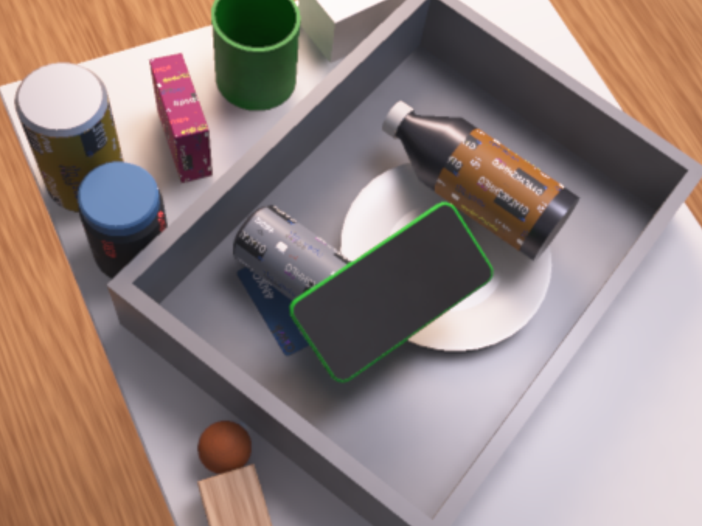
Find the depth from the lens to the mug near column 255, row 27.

0.877 meters

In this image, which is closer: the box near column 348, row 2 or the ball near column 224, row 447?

The ball

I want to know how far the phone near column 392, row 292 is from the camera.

0.715 meters

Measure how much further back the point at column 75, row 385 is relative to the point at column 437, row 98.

0.751 meters

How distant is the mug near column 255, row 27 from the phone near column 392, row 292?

0.310 meters

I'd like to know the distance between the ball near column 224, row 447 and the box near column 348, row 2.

0.413 meters

